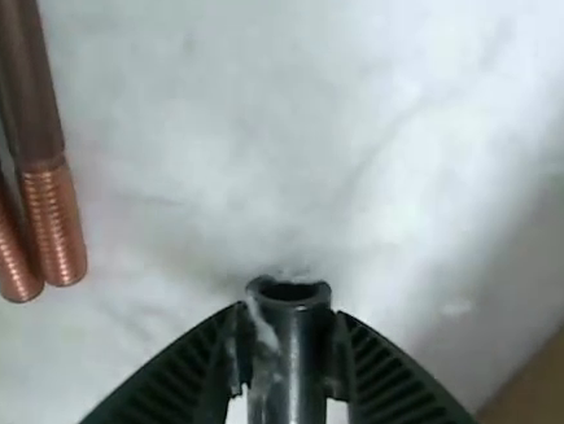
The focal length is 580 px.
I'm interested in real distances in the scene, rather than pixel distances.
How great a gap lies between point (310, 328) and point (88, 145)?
0.06 m

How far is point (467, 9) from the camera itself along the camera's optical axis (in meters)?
0.10

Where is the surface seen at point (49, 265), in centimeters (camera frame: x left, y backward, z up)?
(5.0, -12.7, -1.2)

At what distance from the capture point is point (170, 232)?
12.8 cm

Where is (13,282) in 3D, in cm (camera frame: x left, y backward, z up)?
(5.8, -12.9, -1.5)

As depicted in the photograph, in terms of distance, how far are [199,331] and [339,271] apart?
0.110ft

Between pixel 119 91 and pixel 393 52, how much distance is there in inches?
2.04

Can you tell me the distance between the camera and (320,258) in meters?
0.13

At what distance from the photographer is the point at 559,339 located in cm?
13.3

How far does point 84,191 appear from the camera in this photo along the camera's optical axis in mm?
124

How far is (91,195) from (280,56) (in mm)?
50

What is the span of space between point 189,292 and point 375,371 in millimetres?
49

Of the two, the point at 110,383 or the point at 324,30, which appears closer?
the point at 324,30

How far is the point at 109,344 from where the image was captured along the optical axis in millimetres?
143

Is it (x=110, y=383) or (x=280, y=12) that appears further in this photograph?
(x=110, y=383)

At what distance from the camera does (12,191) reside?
0.418ft

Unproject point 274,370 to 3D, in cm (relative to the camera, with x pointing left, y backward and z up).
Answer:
(0.2, -12.2, -3.3)

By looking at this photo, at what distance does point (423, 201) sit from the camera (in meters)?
0.12

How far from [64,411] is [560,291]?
0.13 m

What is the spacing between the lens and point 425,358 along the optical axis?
0.14 metres
